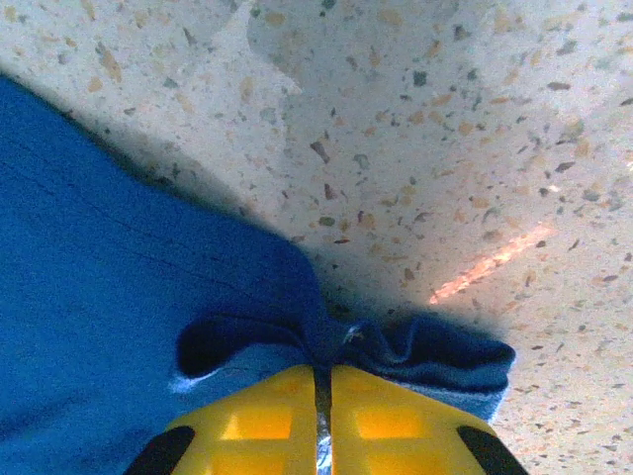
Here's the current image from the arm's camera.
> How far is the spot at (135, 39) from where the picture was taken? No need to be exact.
7 cm
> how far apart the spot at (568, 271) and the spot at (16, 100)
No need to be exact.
12 cm
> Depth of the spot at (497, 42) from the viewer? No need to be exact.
6 cm
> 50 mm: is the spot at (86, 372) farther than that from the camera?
Yes
